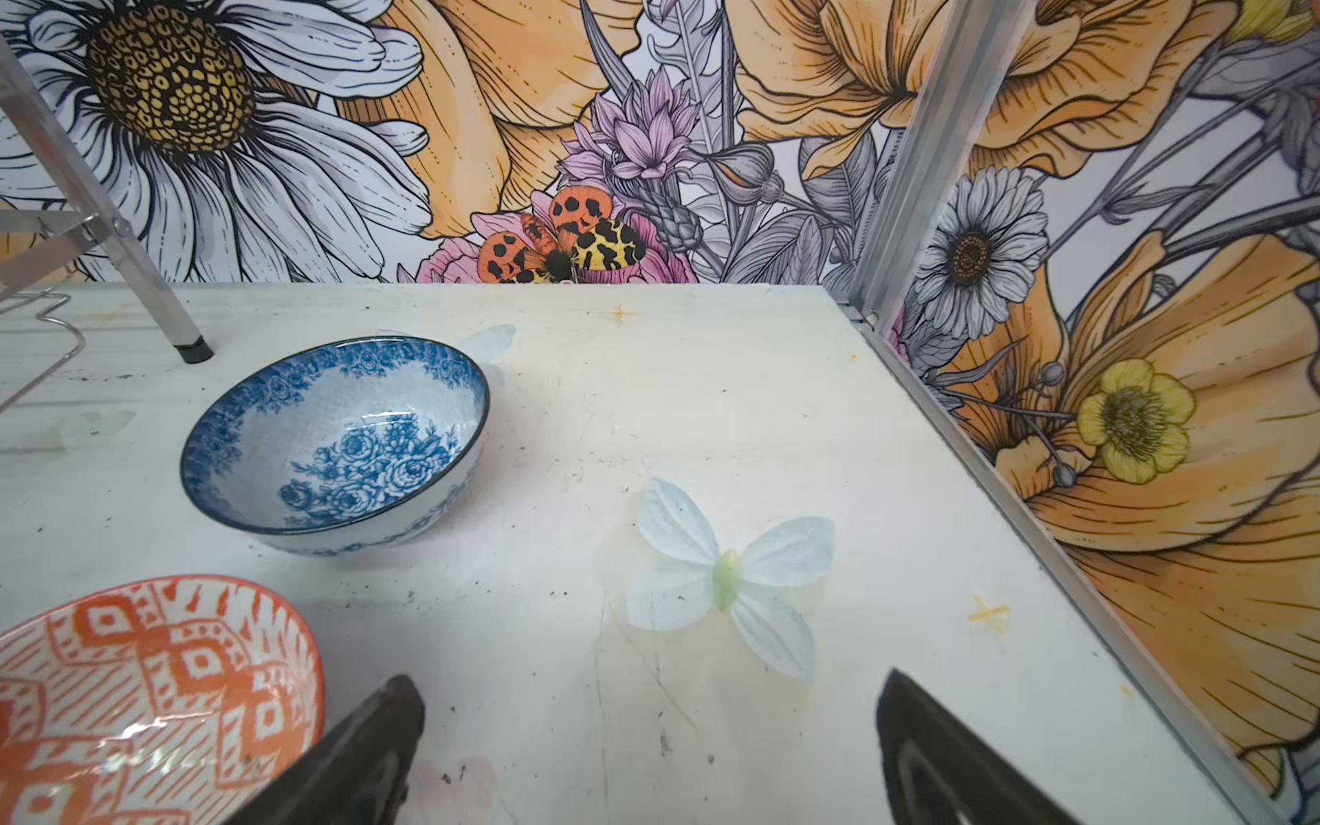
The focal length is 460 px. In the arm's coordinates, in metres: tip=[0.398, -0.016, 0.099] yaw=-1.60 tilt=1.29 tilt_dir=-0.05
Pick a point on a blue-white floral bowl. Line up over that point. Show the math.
Blue-white floral bowl: pixel (332, 454)
Going straight down, the gripper lands at: (628, 810)
Offset right in the image ≈ -0.156 m
Offset up in the image ≈ 0.139 m
Image right, in the arm's axes = (cos(yaw), sin(yaw)) = (cos(-1.60), sin(-1.60)) = (-0.029, -1.000)
Image up, in the arm's axes = (-sin(yaw), cos(yaw)) = (1.000, -0.029)
Move = offset right × image right + offset up × image up = -0.156 × (-0.029, -1.000) + 0.139 × (1.000, -0.029) = (0.144, 0.152) m
New position = tip + move = (0.398, -0.016) + (0.144, 0.152) = (0.542, 0.136) m
Distance to move = √(0.144² + 0.152²) = 0.209 m
Lined up to begin with (within 0.02 m)? 0.209 ≥ 0.02, so no
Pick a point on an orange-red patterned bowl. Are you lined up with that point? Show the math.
Orange-red patterned bowl: pixel (162, 691)
Going straight down, the gripper lands at: (628, 810)
Offset right in the image ≈ -0.157 m
Offset up in the image ≈ 0.026 m
Image right, in the arm's axes = (cos(yaw), sin(yaw)) = (cos(-1.60), sin(-1.60)) = (-0.029, -1.000)
Image up, in the arm's axes = (-sin(yaw), cos(yaw)) = (1.000, -0.029)
Move = offset right × image right + offset up × image up = -0.157 × (-0.029, -1.000) + 0.026 × (1.000, -0.029) = (0.031, 0.156) m
New position = tip + move = (0.398, -0.016) + (0.031, 0.156) = (0.429, 0.140) m
Distance to move = √(0.031² + 0.156²) = 0.159 m
Lined up (within 0.02 m)? 0.159 ≥ 0.02, so no
